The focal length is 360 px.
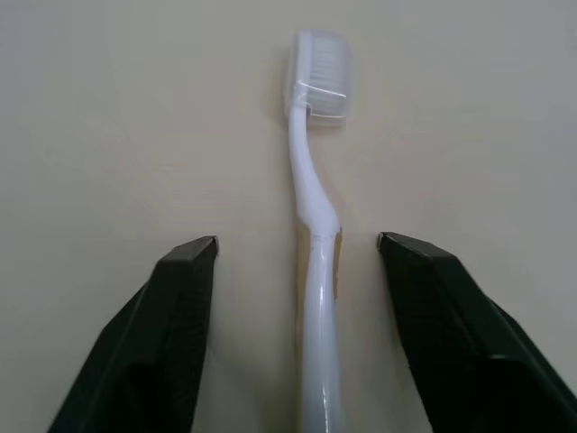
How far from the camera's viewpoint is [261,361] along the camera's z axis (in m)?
0.090

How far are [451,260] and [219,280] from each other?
5.9 centimetres

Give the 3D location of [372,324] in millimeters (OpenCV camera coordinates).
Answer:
(24, 29, 95)

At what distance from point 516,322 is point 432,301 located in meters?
0.014

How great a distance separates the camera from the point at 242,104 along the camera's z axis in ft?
0.406

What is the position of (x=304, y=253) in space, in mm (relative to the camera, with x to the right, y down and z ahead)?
(5, 10, 93)

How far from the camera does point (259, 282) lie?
9.8cm

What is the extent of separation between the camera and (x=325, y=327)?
0.081 m

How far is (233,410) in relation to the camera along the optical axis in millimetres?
86

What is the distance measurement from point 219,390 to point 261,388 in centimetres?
1.1

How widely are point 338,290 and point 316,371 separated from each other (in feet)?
0.090

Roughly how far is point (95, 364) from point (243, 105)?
92 mm

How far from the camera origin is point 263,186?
0.110m

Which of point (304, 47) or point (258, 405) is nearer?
point (258, 405)

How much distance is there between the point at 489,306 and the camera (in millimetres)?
63

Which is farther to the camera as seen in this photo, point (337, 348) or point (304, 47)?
point (304, 47)

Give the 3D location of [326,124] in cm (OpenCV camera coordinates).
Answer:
(1.4, -3.0, 11.7)

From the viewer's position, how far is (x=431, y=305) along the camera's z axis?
69 millimetres

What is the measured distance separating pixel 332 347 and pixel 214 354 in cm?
3.2

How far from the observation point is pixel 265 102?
4.86 inches

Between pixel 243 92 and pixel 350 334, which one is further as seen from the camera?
pixel 243 92
